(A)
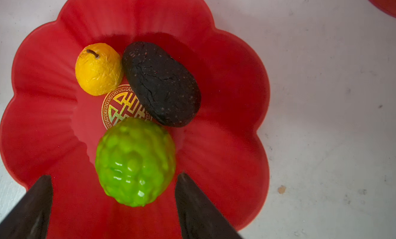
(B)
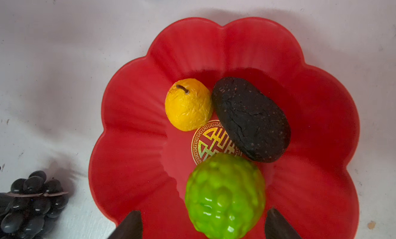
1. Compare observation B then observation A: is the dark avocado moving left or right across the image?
left
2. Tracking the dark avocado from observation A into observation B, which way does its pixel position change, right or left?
right
